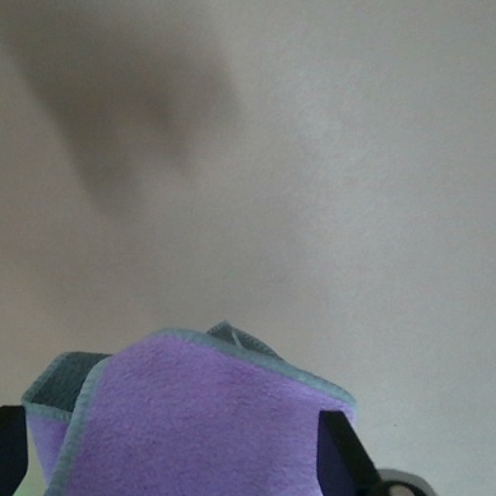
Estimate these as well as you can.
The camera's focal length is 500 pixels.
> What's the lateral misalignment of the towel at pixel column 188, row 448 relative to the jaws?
0.4 centimeters to the right
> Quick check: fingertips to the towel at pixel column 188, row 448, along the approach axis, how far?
2.0 centimeters
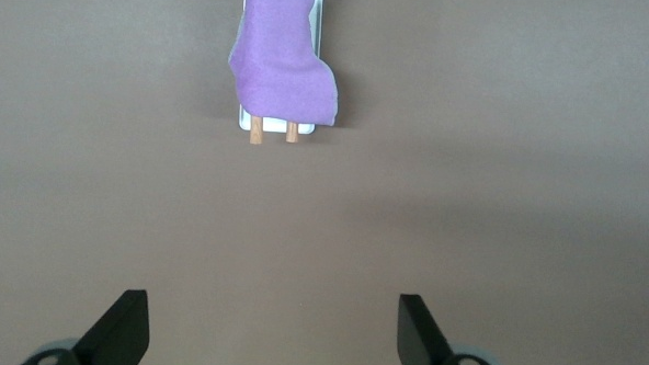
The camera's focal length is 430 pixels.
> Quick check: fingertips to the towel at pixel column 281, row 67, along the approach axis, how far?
31.7 centimeters
